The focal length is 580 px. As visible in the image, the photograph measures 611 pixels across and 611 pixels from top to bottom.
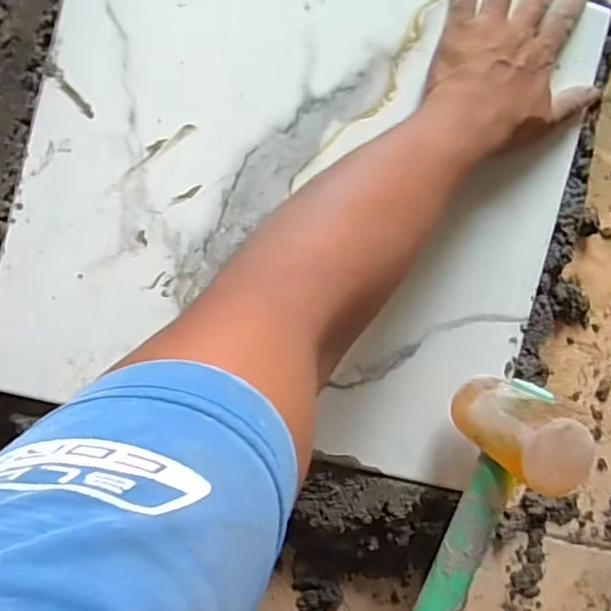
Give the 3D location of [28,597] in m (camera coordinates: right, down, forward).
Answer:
(-0.058, 0.061, 0.120)

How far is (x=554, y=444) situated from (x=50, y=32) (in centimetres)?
42.9

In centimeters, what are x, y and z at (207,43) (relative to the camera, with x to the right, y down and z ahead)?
(-7.1, -18.8, 41.3)

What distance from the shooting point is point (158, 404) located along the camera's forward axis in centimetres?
17.8

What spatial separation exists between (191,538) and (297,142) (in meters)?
0.332

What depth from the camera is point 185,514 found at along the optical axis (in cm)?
15.5

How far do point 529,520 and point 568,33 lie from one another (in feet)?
1.355

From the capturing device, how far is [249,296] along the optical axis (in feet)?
0.769

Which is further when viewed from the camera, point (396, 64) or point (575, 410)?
point (575, 410)

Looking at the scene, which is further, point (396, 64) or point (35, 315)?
point (396, 64)

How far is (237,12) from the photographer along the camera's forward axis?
416 mm

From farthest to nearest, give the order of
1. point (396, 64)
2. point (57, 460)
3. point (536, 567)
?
1. point (536, 567)
2. point (396, 64)
3. point (57, 460)

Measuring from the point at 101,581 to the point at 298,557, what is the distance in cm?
42.2

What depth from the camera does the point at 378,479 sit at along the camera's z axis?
465 millimetres

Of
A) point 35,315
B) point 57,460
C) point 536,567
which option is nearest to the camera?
point 57,460

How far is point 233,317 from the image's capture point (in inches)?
9.08

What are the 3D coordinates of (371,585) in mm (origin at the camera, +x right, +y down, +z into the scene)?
(58, 252, 534)

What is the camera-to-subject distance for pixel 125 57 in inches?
15.82

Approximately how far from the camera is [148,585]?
0.138 m

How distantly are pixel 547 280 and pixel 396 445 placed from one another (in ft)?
0.591

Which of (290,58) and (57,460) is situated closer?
(57,460)

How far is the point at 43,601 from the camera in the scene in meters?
0.121

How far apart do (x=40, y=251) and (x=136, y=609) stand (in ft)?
1.063
